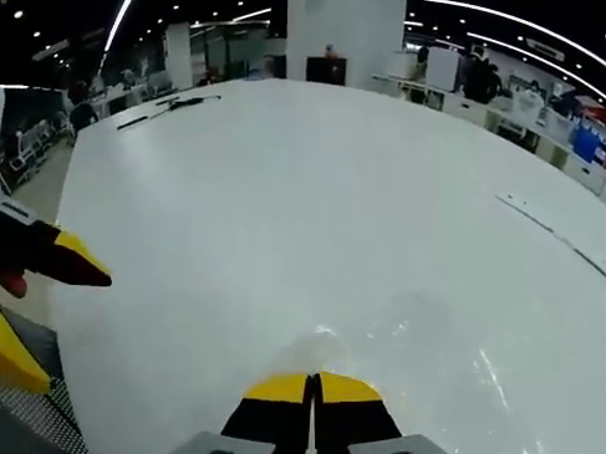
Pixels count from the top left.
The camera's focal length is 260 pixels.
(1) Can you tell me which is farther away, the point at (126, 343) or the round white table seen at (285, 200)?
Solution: The round white table seen at (285, 200).
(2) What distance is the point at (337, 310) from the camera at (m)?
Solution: 0.189 metres.
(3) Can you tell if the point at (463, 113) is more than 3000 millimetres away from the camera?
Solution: No.
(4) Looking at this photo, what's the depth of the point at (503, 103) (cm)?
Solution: 157.4 centimetres.
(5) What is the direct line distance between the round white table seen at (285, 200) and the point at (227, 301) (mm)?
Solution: 150 millimetres.
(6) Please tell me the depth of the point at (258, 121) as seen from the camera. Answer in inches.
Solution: 23.4 inches.
